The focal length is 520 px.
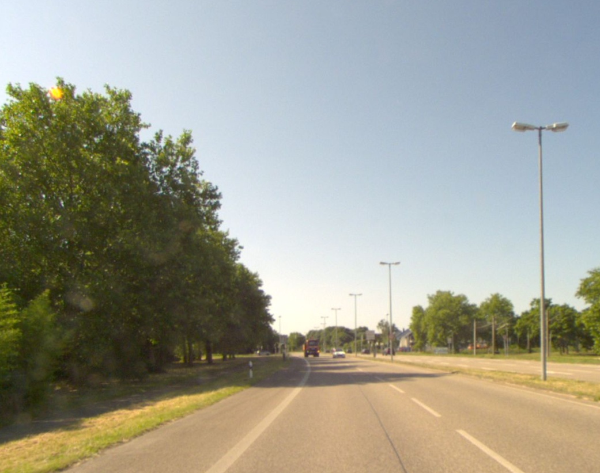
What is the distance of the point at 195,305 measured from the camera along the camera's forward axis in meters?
28.2

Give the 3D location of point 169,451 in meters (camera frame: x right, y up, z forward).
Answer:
(-2.24, -3.69, 8.69)

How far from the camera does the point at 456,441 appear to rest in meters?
8.08

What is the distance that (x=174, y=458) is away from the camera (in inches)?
314

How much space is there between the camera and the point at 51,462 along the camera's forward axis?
791 cm

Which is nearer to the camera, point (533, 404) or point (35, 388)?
point (533, 404)

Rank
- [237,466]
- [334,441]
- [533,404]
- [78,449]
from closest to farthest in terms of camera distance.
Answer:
[237,466] < [334,441] < [78,449] < [533,404]

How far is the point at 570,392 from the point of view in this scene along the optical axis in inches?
553

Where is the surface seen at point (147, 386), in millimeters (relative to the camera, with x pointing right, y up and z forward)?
(-8570, -8560, 29405)

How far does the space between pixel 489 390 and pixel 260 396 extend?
7.94m

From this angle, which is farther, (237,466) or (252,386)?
(252,386)

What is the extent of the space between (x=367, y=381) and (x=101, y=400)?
37.9 ft

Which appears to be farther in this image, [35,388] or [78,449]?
[35,388]

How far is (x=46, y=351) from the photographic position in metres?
18.4

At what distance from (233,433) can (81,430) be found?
5192 millimetres

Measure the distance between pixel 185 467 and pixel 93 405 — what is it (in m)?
15.6

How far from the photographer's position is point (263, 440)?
9176 millimetres

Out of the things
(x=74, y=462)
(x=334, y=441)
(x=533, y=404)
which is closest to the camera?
(x=74, y=462)

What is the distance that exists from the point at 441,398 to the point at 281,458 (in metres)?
8.60

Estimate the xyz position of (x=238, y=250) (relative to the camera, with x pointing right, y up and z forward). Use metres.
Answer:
(-6.89, -1.89, 62.58)

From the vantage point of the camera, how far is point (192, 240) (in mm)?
29790

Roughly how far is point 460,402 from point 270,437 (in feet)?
20.8

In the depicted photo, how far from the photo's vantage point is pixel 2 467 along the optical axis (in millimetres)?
8606
